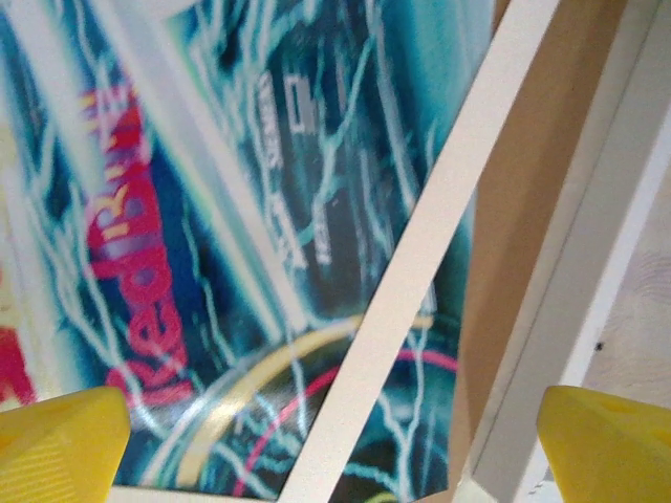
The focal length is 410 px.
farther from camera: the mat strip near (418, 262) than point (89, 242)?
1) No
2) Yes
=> 2)
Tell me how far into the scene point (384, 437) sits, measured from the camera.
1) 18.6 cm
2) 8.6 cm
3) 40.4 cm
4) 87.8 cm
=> 1)
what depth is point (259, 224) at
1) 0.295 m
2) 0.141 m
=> 2)
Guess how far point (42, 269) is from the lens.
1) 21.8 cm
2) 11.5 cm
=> 2)
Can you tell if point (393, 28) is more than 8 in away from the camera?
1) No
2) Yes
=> 1)
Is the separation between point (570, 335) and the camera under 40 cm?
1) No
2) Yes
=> 2)
